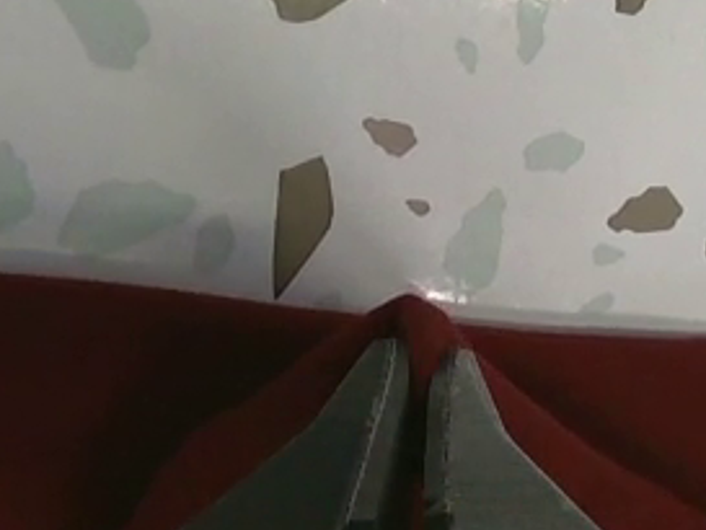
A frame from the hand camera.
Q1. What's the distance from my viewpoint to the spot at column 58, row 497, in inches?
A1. Approx. 6.7 in

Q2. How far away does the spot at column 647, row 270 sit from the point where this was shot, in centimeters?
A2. Approx. 22.0 cm

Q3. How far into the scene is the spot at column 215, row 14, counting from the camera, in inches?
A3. Approx. 6.7 in

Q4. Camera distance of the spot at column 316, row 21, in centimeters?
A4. Approx. 17.6 cm

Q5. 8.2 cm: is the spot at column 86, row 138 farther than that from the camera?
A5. Yep

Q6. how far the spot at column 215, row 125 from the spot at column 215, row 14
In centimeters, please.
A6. Approx. 1.9 cm

